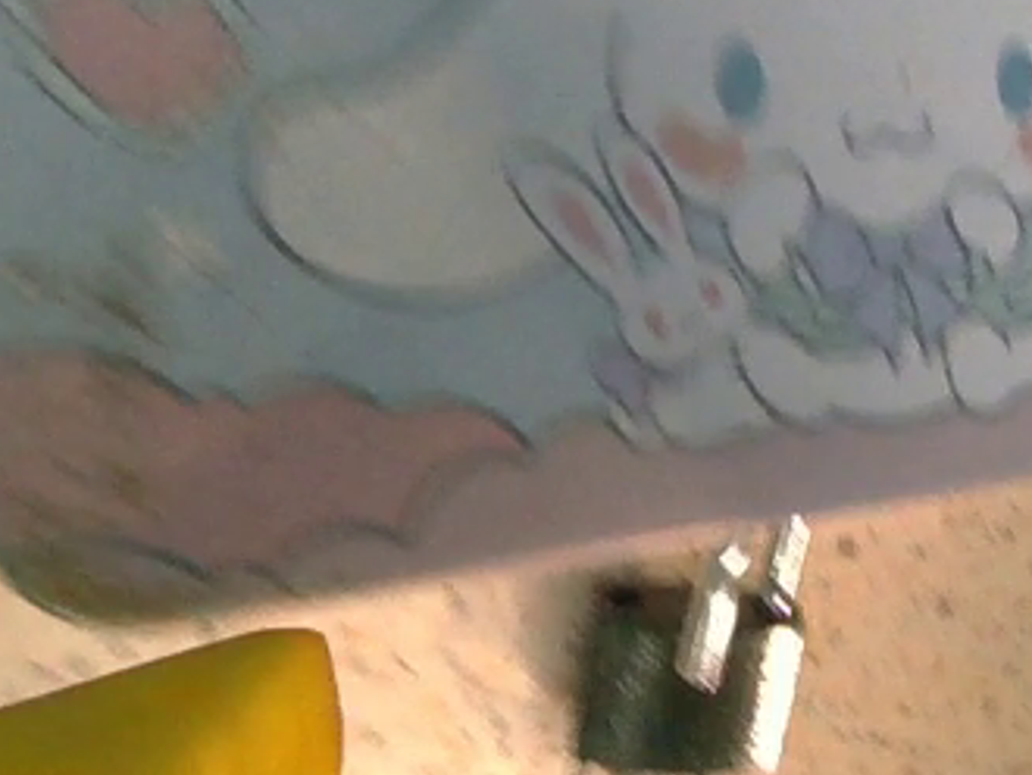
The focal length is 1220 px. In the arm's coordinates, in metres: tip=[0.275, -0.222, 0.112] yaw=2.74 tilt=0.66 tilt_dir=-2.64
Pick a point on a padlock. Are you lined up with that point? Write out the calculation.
Padlock: at (686, 695)
Spot straight below the gripper: (586, 615)
Offset right in the image: about 0.037 m
Offset up in the image: about -0.030 m
Image right, in the arm's axes = (cos(yaw), sin(yaw)) = (cos(2.74), sin(2.74)) = (-0.920, 0.391)
Image up, in the arm's axes = (-sin(yaw), cos(yaw)) = (-0.391, -0.920)
Move = offset right * image right + offset up * image up = 0.037 * (-0.920, 0.391) + (-0.030) * (-0.391, -0.920) = (-0.022, 0.042) m
Goal = tip + move = (0.275, -0.222) + (-0.022, 0.042) = (0.253, -0.180) m
Length of the move = sqrt((-0.022)^2 + 0.042^2) = 0.047 m
Lined up (within 0.02 m)? 0.047 >= 0.02, so no
